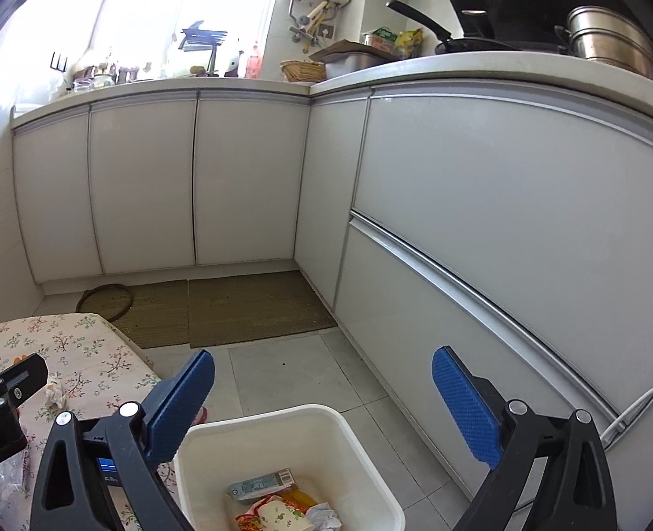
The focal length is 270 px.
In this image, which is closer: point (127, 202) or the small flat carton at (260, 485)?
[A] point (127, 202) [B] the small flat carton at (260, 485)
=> [B]
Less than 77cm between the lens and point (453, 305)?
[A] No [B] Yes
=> [B]
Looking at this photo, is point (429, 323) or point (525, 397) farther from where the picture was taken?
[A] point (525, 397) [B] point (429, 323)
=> [B]
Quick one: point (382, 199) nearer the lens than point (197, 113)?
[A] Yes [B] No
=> [A]
